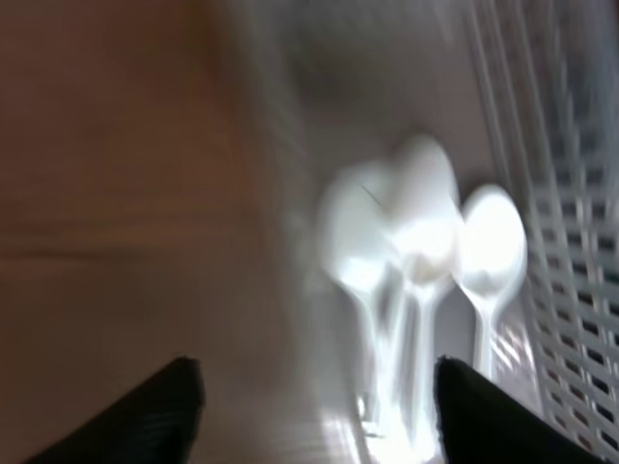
* **approach-axis distance from fingertips to the spoon at [491, 263]:** 5.7in.
* **L/R of the spoon at [491, 263] w.r.t. gripper:** Right.
